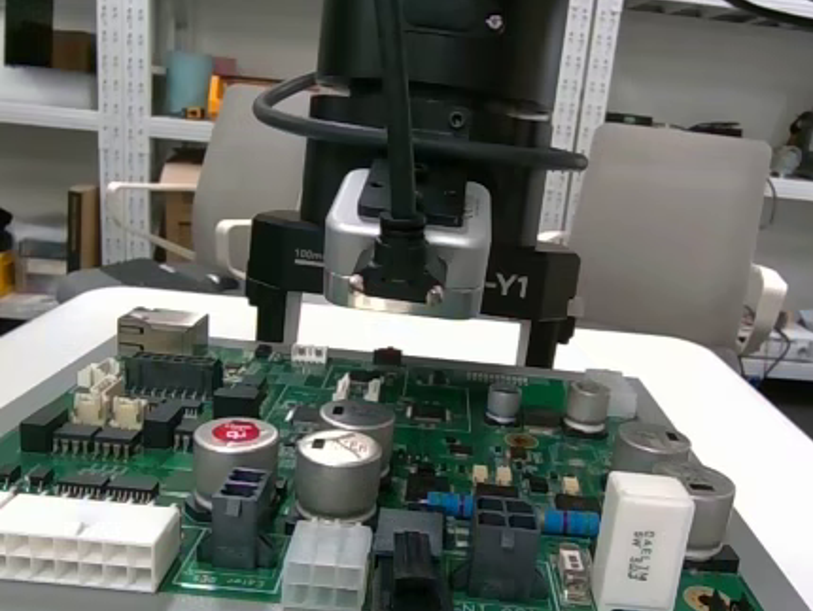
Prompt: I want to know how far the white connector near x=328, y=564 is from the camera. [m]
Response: Roughly 0.132m

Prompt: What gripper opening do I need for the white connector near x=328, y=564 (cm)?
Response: Roughly 1.5cm

